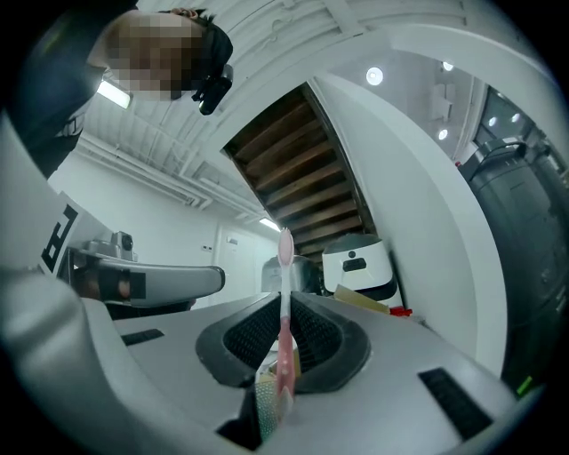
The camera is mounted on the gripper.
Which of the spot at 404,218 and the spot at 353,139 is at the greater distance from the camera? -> the spot at 353,139
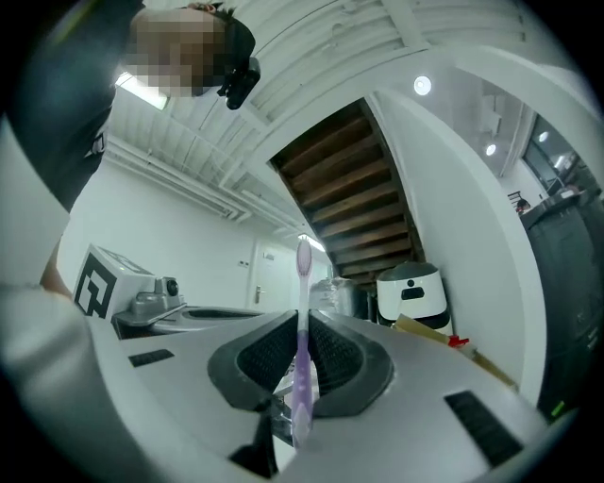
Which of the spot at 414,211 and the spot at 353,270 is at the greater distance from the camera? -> the spot at 353,270
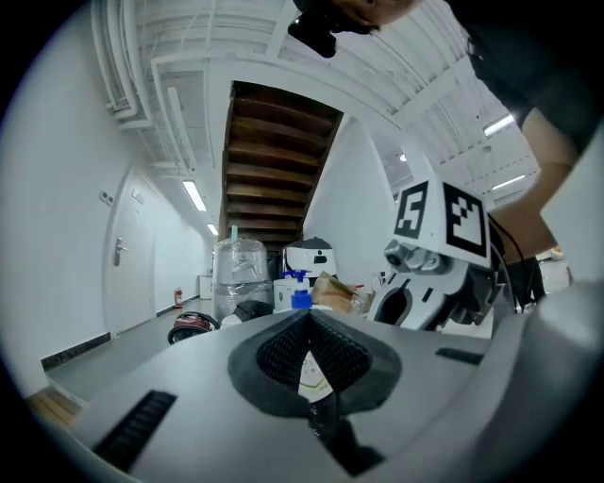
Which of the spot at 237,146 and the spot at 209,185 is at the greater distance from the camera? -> the spot at 209,185
